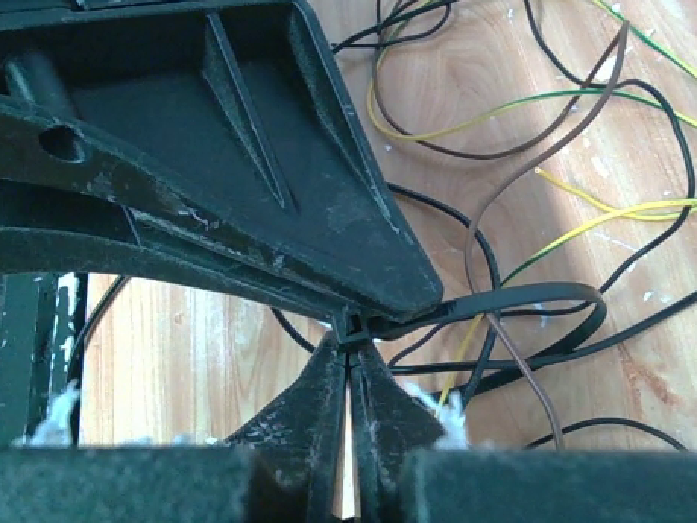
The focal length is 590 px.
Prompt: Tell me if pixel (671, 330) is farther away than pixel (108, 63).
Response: yes

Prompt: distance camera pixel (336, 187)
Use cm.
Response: 12.7 centimetres

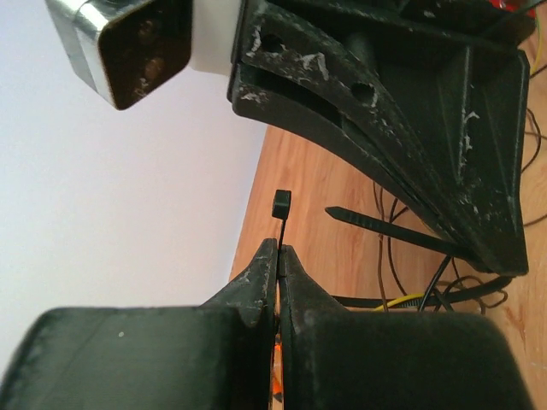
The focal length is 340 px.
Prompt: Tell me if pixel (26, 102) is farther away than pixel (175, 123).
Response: no

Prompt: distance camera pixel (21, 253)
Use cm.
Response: 50.0 centimetres

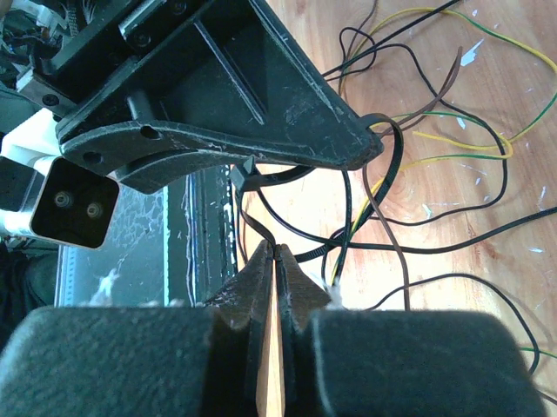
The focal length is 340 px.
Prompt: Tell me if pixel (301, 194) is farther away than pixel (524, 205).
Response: yes

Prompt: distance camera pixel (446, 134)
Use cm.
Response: 20.9 centimetres

